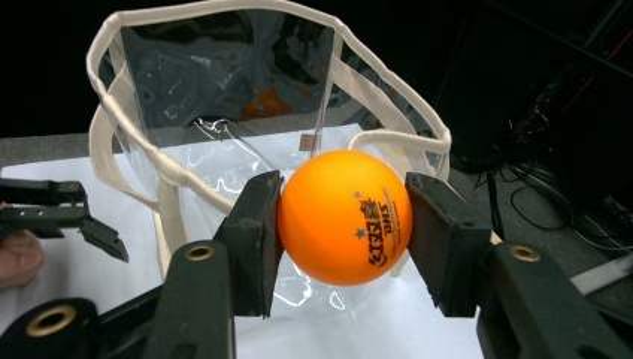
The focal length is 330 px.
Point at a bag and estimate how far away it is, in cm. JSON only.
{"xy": [242, 86], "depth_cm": 39.3}
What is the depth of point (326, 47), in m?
0.36
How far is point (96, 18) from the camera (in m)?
1.00
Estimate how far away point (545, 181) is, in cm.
162.7
